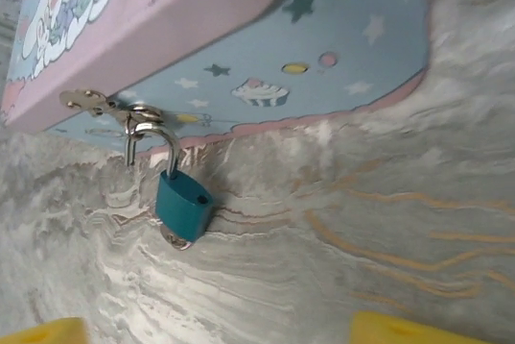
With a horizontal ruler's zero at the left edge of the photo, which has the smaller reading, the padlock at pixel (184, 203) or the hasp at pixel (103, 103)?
The hasp
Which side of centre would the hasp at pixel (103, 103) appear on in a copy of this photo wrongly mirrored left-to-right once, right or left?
Right
